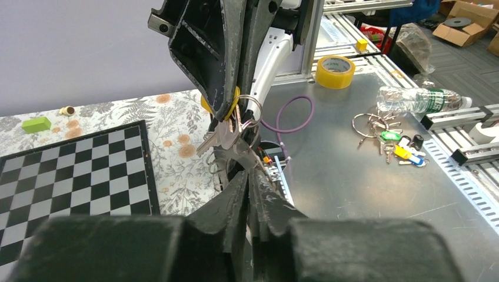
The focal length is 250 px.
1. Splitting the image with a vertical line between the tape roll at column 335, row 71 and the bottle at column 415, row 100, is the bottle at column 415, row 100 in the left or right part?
Right.
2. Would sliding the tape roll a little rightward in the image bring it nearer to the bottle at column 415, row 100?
Yes.
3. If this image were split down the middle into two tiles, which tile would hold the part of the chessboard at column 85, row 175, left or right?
Left.
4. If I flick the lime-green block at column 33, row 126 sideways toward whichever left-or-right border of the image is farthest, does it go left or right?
Right.
